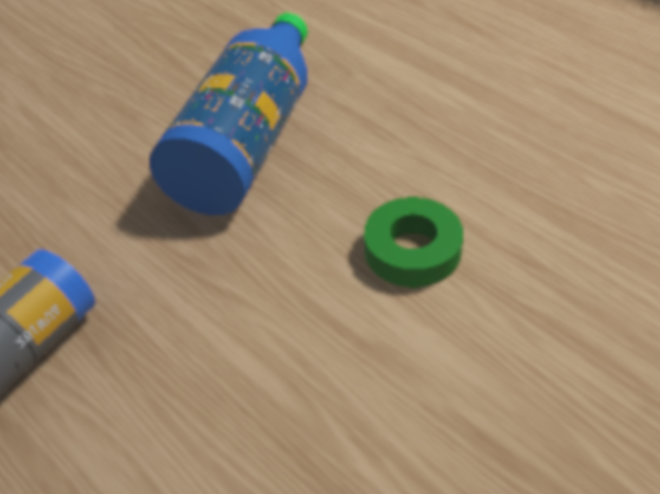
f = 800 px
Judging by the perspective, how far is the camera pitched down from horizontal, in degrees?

47

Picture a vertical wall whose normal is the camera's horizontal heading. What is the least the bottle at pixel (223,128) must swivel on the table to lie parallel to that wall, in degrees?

73

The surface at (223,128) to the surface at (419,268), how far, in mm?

162

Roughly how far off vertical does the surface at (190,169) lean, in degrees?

0

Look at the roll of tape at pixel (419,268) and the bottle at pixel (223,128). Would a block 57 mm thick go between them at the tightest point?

Yes

